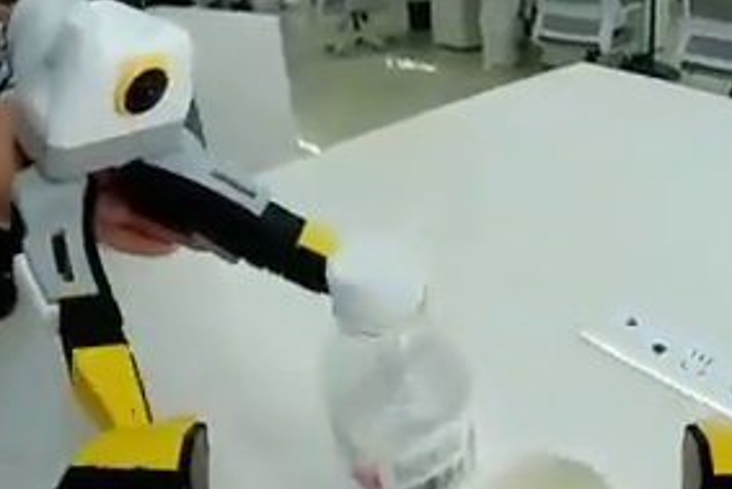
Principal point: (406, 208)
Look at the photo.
Give the 3D coordinates of the bottle relative to the camera origin, in mm, with the axis convention x forward, y left, z up.
Answer:
184, 14, -68
